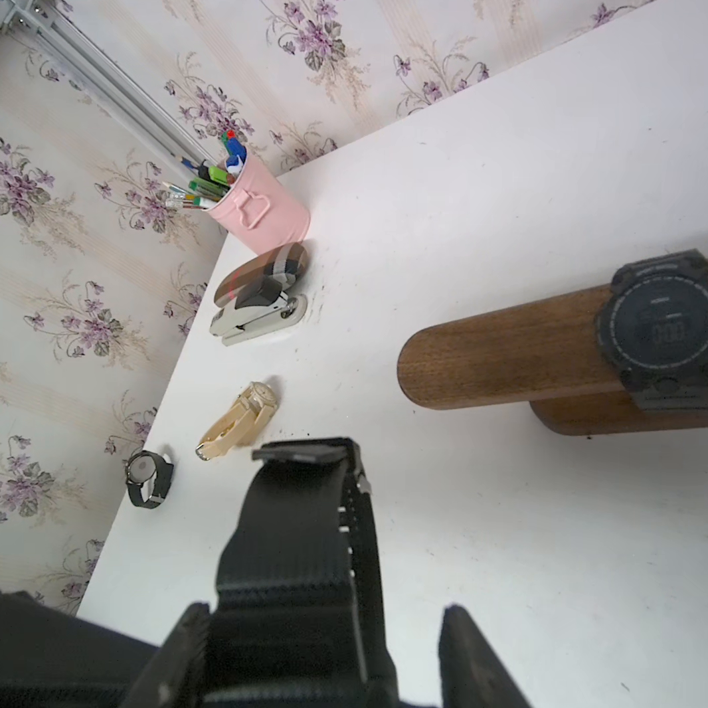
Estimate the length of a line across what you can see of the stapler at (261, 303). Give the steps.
True size ≈ 9.4 cm
Opposite edges: (248, 262), (271, 331)
Size in the image = √((271 - 248)² + (331 - 262)²) = 73 px
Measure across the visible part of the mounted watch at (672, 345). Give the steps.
True size ≈ 6.3 cm
Opposite edges: (663, 256), (680, 409)
Size in the image = √((680 - 663)² + (409 - 256)²) = 154 px
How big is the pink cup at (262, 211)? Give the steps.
True size ≈ 10.7 cm
Opposite edges: (232, 185), (297, 241)
Size in the image = √((297 - 232)² + (241 - 185)²) = 86 px
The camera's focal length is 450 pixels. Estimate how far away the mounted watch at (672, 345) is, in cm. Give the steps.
Distance from the camera = focal length × true size / size in the image = 450 × 6.3 / 154 = 18.4 cm
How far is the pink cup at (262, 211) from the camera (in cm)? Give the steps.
Distance from the camera = focal length × true size / size in the image = 450 × 10.7 / 86 = 56.0 cm
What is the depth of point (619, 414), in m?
0.266
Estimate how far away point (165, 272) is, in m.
0.764
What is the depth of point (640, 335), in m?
0.199
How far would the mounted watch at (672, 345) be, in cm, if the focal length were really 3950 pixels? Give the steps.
Distance from the camera = focal length × true size / size in the image = 3950 × 6.3 / 154 = 161.6 cm
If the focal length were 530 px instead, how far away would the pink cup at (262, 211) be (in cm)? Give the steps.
Distance from the camera = focal length × true size / size in the image = 530 × 10.7 / 86 = 65.9 cm
